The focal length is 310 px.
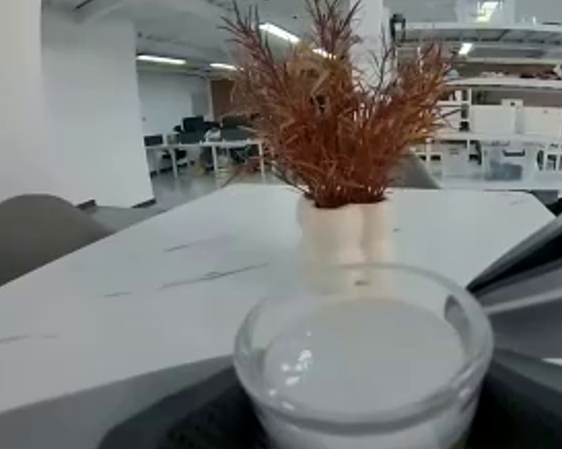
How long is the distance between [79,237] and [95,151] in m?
4.01

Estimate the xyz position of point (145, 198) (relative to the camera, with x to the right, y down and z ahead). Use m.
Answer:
(-2.130, -0.373, 4.889)

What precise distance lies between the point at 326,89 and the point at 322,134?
0.03 metres

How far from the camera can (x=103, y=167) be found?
4.20 meters

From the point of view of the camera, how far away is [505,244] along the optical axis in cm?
32.3

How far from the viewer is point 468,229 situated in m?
0.38

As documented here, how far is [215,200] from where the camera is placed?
0.65 meters

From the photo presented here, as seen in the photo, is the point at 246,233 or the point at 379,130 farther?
the point at 246,233

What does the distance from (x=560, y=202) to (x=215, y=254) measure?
2.71 m

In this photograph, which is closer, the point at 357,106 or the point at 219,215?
the point at 357,106

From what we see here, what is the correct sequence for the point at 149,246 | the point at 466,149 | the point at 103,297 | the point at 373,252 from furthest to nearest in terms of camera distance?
the point at 466,149 > the point at 149,246 > the point at 103,297 > the point at 373,252

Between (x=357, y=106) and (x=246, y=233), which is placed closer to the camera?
(x=357, y=106)

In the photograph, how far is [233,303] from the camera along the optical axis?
0.968 feet

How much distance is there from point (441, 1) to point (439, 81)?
453.8 centimetres

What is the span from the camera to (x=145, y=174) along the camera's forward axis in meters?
4.84

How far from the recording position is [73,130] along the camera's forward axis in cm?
372.1

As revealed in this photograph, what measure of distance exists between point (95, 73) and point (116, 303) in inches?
186.20

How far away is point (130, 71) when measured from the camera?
14.102ft

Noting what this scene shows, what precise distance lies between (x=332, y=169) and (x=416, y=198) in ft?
1.20

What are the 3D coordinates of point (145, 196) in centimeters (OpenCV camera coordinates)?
(-213.1, -40.4, 488.6)

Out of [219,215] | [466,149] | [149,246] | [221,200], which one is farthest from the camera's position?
[466,149]

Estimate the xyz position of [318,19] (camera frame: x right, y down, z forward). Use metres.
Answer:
(0.021, -0.146, 0.195)

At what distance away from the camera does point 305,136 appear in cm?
23.2
